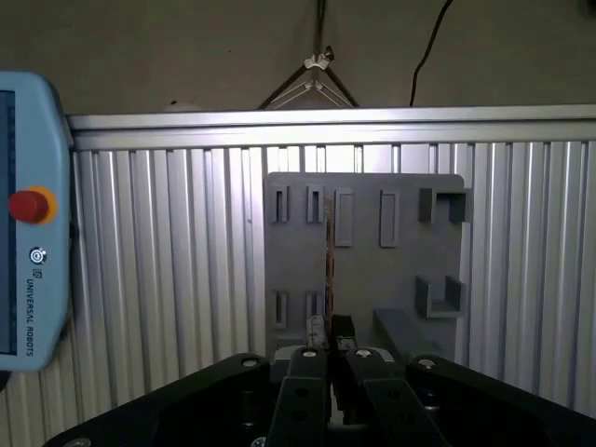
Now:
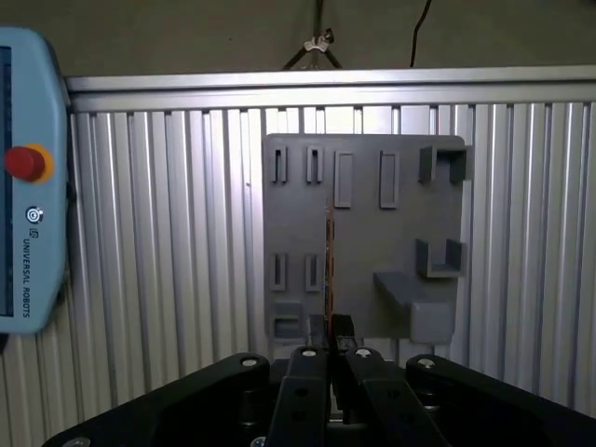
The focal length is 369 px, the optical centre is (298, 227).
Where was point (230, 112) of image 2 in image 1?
[231, 150]
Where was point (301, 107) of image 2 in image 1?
[301, 145]
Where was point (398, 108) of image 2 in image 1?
[398, 146]
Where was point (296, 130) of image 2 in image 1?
[297, 169]
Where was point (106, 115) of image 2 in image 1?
[108, 153]
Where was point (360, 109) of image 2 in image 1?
[361, 147]
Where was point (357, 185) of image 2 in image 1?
[357, 223]
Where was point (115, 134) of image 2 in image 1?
[118, 172]
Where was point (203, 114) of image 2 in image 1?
[204, 151]
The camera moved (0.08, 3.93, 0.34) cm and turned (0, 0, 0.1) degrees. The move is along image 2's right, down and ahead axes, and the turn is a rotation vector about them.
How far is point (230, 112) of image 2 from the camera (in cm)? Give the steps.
In image 1: (231, 150)
Lens distortion: small
Corrected for the turn = (231, 150) rotated by (0, 0, -0.1) degrees = (231, 150)
Shift in y = 150 − 112 = 38 px
Pixels from centre = 150 − 227 = -77 px
Depth = (focal length × move down − pixels from centre × move ahead) ÷ shift = (369 × 3.93 − (-77) × 0.34) ÷ 38 = (1450.17 − (-26.18)) ÷ 38 = 1476.35 ÷ 38 = 38.9 cm
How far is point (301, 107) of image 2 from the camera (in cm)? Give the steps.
In image 1: (301, 145)
Lens distortion: small
Corrected for the turn = (301, 145) rotated by (0, 0, -0.1) degrees = (301, 145)
Shift in y = 145 − 107 = 38 px
Pixels from centre = 145 − 227 = -82 px
Depth = (focal length × move down − pixels from centre × move ahead) ÷ shift = (369 × 3.93 − (-82) × 0.34) ÷ 38 = (1450.17 − (-27.88)) ÷ 38 = 1478.05 ÷ 38 = 38.9 cm
